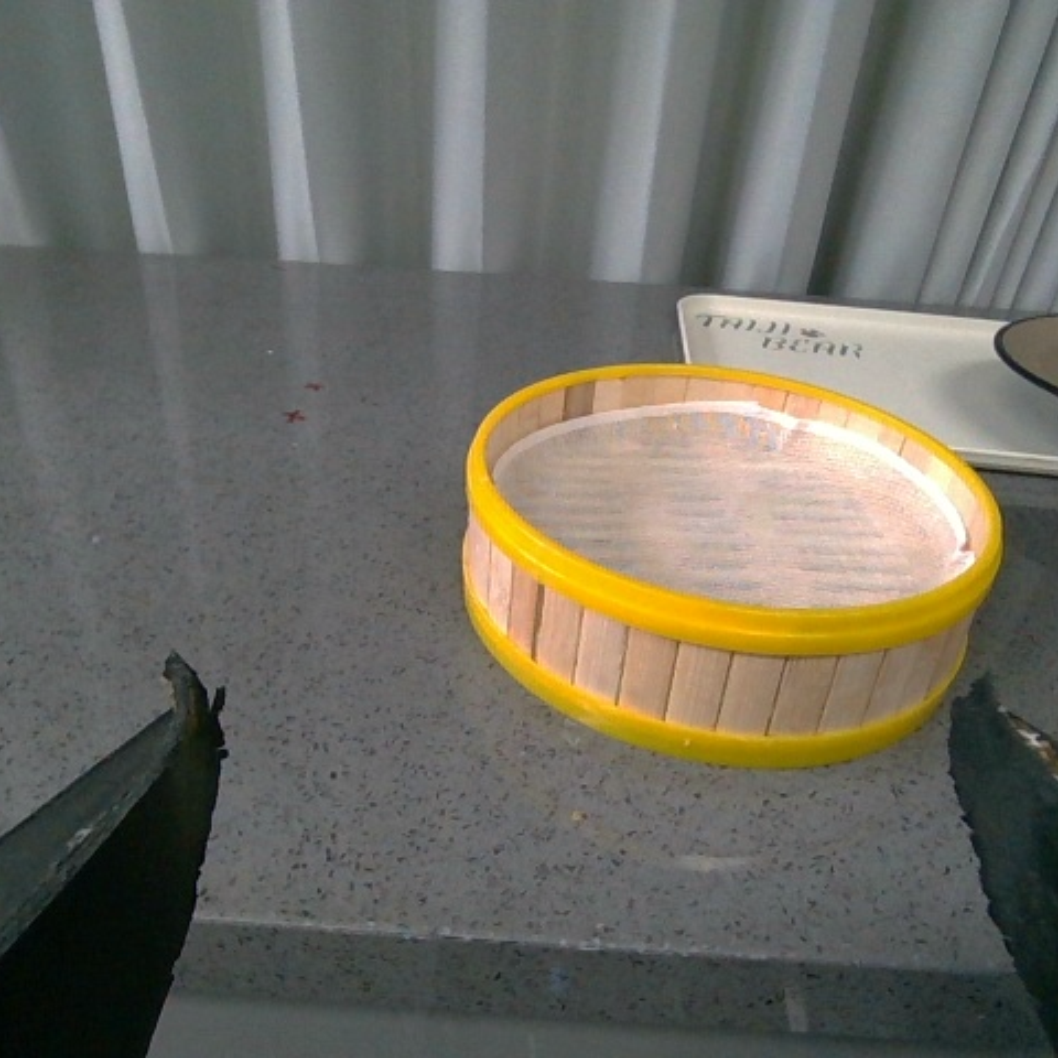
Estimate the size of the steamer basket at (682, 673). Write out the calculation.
Physical size ≈ 18.4 cm
Edges: (469, 511), (969, 618)
Size in the image = √((969 - 469)² + (618 - 511)²) = 511 px
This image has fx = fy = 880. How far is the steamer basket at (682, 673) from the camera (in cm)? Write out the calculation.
Depth = focal length × physical size / size in the image = 880 × 18.4 / 511 = 31.7 cm
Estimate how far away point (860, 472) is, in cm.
42.7
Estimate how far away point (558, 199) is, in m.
0.794
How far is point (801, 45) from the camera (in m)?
0.696
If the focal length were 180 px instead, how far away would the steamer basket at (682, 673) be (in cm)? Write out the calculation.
Depth = focal length × physical size / size in the image = 180 × 18.4 / 511 = 6.5 cm
